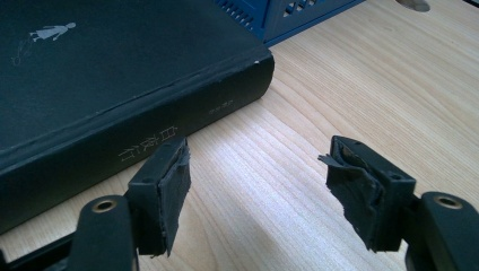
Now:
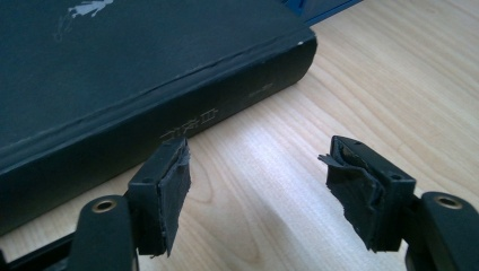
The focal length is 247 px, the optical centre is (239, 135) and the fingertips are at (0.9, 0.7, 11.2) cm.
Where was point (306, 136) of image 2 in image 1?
[268, 149]
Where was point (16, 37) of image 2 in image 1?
out of view
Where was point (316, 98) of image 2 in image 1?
[279, 113]
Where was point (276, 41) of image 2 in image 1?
[233, 60]
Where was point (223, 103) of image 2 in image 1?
[182, 121]
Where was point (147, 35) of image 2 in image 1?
[107, 58]
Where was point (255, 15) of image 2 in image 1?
[214, 36]
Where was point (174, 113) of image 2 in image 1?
[131, 132]
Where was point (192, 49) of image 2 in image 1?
[150, 70]
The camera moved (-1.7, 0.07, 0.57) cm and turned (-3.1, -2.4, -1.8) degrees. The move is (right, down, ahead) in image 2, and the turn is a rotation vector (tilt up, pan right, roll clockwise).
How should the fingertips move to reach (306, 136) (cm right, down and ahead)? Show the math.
In image 1: (268, 149)
Lens distortion: small
Without the rotation = (268, 149) rotated by (3.1, 2.4, 1.8) degrees = (278, 137)
Shift in x = 278 - 306 = -28 px
Pixels from centre = 278 - 239 = 39 px
Depth = (focal length × move right - pixels from centre × move ahead) / shift = (247 × (-1.7) - 39 × 0.57) / (-28) = (-419.9 - 22.23) / (-28) = -442.13 / (-28) = 15.8 cm
Right of the camera = (x - centre x) × depth / focal length = (306 - 239) × 15.8 / 247 = 4.3 cm
Down from the camera = (y - centre y) × depth / focal length = (136 - 135) × 15.8 / 247 = 0.1 cm
From the fingertips = (right, down, depth) - fingertips = (4.3, 0.1, 15.8) - (0.9, 0.7, 11.2) = (3.4, -0.6, 4.6) cm
Between the fingers? no
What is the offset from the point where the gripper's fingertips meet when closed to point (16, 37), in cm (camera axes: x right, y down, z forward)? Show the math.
In image 1: out of view, so can't triangulate
Estimated depth ≈ 11.8 cm
Right of the camera = (x - centre x) × depth / focal length = (16 - 239) × 11.8 / 247 = -10.7 cm
Down from the camera = (y - centre y) × depth / focal length = (37 - 135) × 11.8 / 247 = -4.7 cm
From the fingertips = (right, down, depth) - fingertips = (-10.7, -4.7, 11.8) - (0.9, 0.7, 11.2) = (-11.6, -5.4, 0.6) cm
Between the fingers? no
